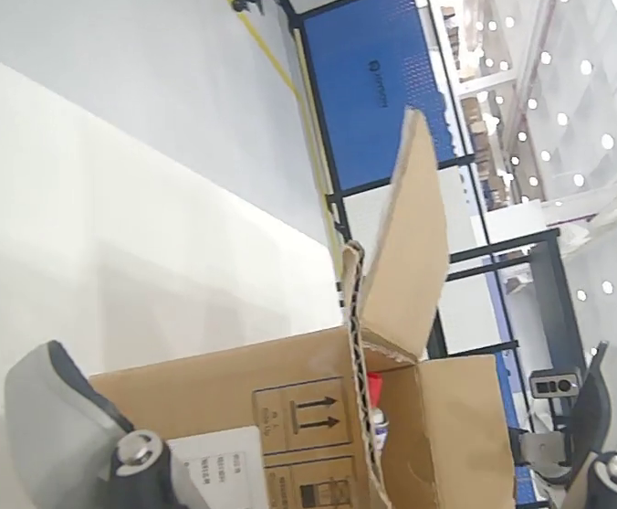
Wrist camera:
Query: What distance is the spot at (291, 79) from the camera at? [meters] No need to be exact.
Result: 3.36 meters
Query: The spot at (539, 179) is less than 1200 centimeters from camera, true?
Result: Yes
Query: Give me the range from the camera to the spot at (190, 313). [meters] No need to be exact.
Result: 0.38 meters
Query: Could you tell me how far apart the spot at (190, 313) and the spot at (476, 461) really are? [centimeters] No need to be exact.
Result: 36 centimeters
